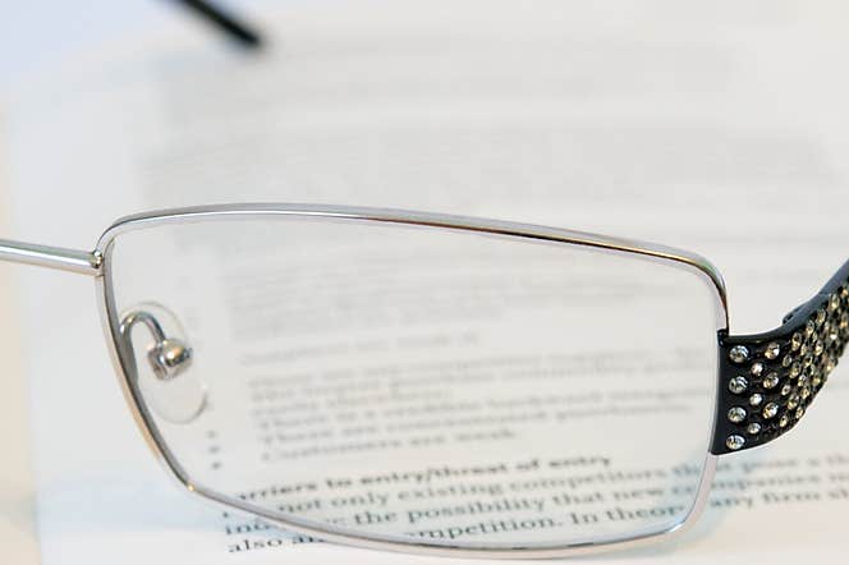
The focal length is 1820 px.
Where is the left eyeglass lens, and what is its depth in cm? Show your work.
Position in the image: (423, 375)
Opposite edges: (122, 334), (710, 421)
Span in pixels = sqrt((710 - 122)**2 + (421 - 334)**2) = 594 px
Physical span ~ 5.8 cm
Distance from the camera = focal length * physical span / span in pixels = 1820 * 5.8 / 594 = 17.8 cm
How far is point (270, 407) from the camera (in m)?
0.176
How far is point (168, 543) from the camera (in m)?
0.159
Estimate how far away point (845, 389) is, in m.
0.181
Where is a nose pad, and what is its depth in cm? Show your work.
Position in the image: (163, 362)
Opposite edges: (137, 306), (189, 421)
Span in pixels = sqrt((189 - 137)**2 + (421 - 306)**2) = 126 px
Physical span ~ 1.2 cm
Distance from the camera = focal length * physical span / span in pixels = 1820 * 1.2 / 126 = 17.3 cm
